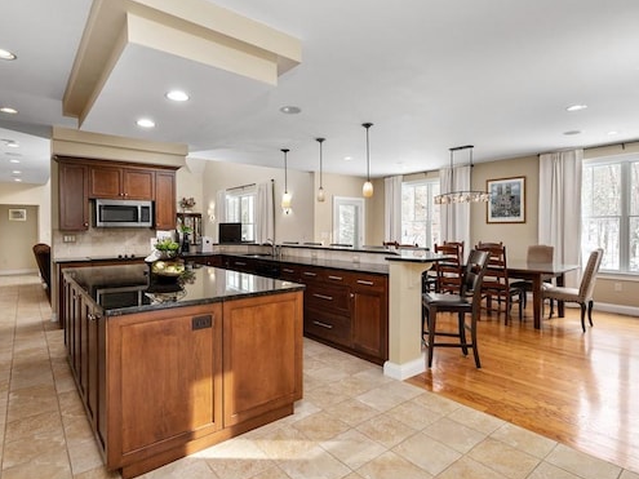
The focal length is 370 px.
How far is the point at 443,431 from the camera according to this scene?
93.4 inches

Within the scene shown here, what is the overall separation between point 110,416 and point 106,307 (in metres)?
0.53

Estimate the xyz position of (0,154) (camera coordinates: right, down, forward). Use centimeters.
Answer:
(-576, -154, 654)

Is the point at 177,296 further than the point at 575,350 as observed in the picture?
No

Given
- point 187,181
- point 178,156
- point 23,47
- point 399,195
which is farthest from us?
point 187,181

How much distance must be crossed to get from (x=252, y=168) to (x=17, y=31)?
6.80 metres

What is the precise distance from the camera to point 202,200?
10.9m

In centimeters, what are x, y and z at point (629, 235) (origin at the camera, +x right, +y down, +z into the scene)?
(464, -6, 576)

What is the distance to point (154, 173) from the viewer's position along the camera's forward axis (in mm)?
5613

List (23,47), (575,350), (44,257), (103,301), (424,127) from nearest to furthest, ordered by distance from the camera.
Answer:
(103,301) < (23,47) < (575,350) < (424,127) < (44,257)

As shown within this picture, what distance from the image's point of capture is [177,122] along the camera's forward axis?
3.56m

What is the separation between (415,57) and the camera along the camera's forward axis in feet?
9.29

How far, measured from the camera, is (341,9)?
2193 millimetres

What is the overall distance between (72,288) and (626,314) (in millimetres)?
7060

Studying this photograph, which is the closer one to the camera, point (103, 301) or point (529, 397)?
point (103, 301)

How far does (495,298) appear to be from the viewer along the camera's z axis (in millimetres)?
6189

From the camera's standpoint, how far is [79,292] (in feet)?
7.98

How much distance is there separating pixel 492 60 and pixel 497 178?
15.2 feet

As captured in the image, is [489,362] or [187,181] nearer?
[489,362]

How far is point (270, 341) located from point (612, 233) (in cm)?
600

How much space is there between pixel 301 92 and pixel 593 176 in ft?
17.1

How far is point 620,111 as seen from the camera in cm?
419

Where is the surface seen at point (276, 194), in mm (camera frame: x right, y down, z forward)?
(-996, -1048, 8576)
